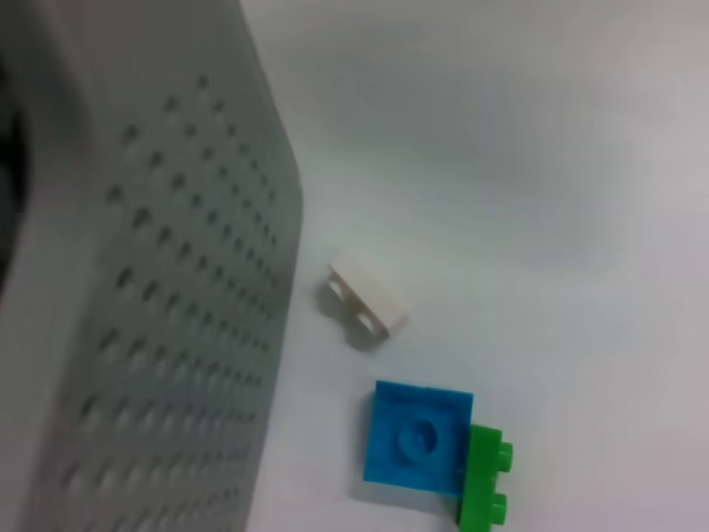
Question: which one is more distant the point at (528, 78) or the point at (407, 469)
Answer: The point at (528, 78)

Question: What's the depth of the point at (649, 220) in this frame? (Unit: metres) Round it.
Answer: 0.23 metres

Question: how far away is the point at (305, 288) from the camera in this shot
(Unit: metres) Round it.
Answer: 0.24 metres

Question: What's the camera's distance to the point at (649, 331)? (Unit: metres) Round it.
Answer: 0.22 metres

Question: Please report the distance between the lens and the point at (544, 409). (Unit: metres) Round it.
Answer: 0.22 metres

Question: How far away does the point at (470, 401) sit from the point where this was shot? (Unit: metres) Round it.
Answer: 0.21 metres

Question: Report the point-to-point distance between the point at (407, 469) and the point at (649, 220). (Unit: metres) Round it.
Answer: 0.12 metres

